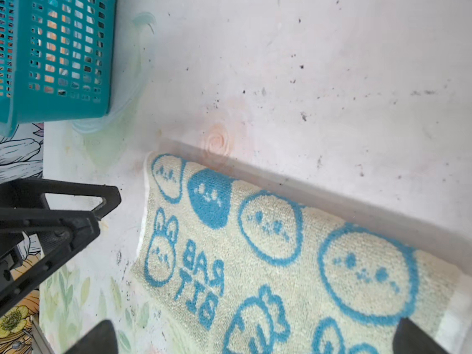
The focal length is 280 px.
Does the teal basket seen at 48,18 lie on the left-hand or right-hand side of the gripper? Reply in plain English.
Relative to the end effector, the teal basket seen at 48,18 falls on the left.
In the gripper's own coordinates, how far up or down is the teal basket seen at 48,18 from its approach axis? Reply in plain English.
Looking through the wrist camera, the vertical separation between the gripper's forward line and the teal basket seen at 48,18 is 3.6in up.
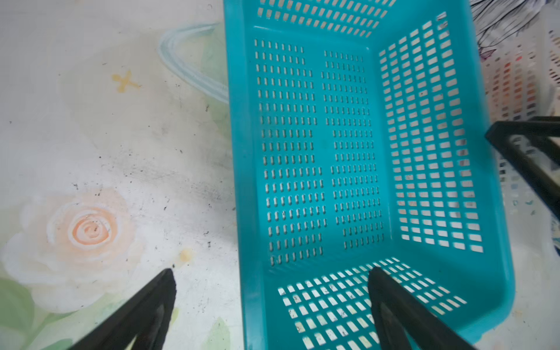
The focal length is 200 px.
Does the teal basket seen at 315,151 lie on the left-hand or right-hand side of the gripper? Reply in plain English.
Relative to the end effector, the teal basket seen at 315,151 falls on the right.
